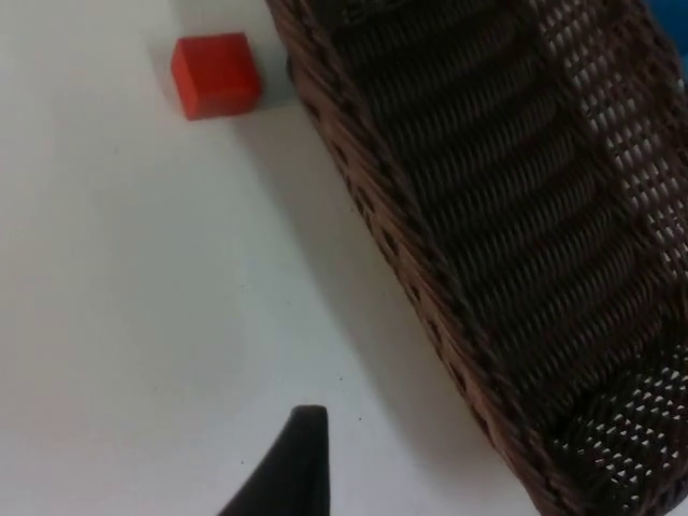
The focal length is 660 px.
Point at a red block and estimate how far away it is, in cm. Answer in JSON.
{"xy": [213, 69], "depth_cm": 28.5}
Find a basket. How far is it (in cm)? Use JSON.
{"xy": [505, 137], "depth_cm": 35.6}
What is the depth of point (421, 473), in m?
0.312
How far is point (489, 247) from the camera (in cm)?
33.8
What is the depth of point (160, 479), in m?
0.270
